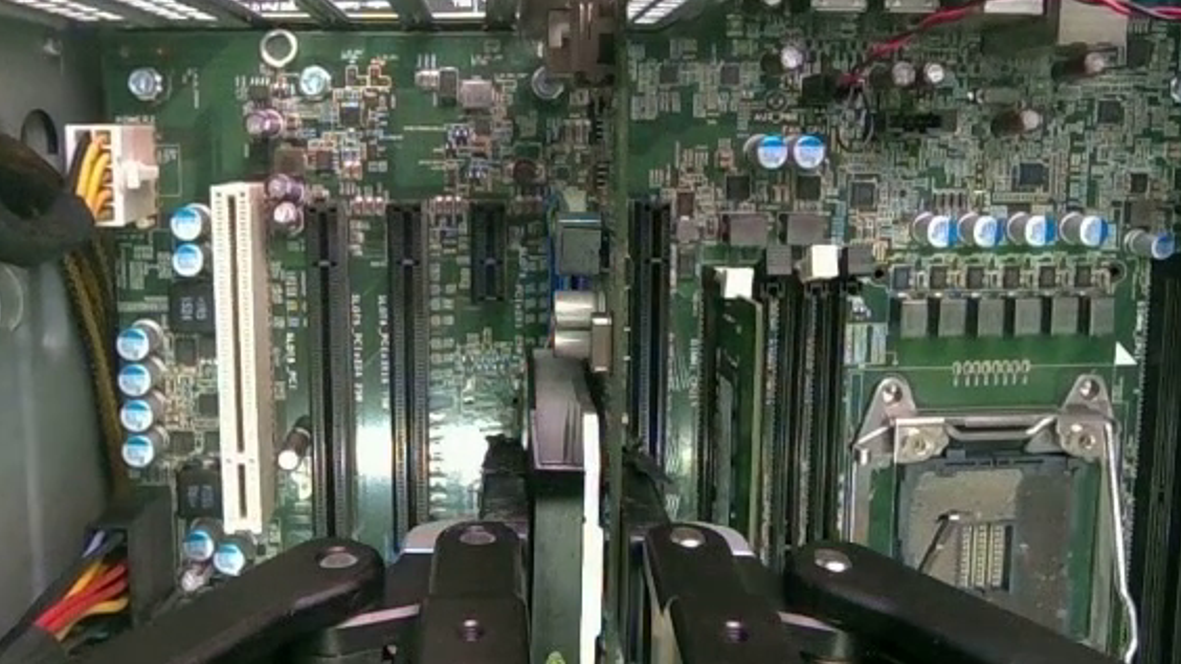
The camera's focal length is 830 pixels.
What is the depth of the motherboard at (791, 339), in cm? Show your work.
Physical size ≈ 26.8 cm
Edge pixels: (136, 371), (1149, 322)
Size in pixels = √((1149 − 136)² + (371 − 322)²) = 1014 px
Distance = focal length × physical size / size in pixels = 830 × 26.8 / 1014 = 21.9 cm
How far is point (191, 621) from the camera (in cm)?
8.6
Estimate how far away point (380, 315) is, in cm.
21.2
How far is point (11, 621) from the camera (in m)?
0.174
